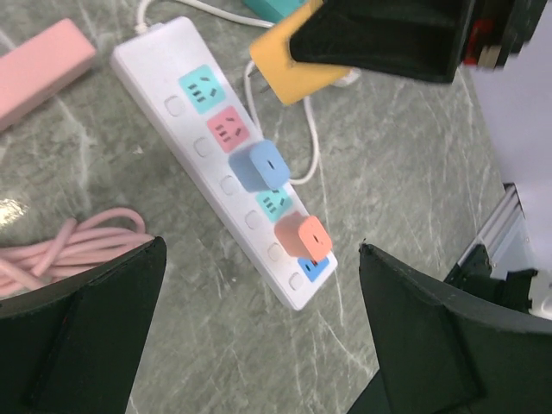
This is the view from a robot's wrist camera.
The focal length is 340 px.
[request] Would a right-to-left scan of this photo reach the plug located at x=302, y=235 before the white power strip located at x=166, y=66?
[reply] Yes.
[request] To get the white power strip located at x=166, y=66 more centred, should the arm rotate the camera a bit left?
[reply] Yes.
